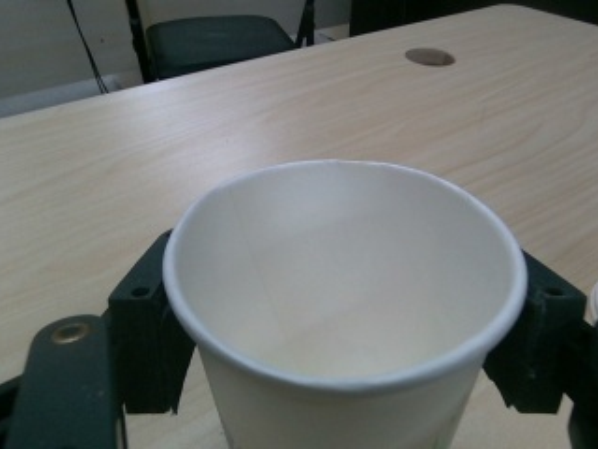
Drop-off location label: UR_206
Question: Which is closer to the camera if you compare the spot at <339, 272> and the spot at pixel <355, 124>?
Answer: The spot at <339, 272> is nearer.

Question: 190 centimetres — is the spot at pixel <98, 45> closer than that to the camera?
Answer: Yes

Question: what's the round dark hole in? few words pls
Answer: in the wooden tabletop

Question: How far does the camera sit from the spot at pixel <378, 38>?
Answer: Roughly 44.0 centimetres.

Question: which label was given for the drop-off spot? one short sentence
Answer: The drop-off label is UR_206.

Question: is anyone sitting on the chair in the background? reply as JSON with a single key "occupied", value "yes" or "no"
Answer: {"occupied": "no"}

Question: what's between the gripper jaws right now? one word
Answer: cup

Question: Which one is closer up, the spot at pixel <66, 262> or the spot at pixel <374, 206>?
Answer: The spot at pixel <374, 206> is the nearer one.

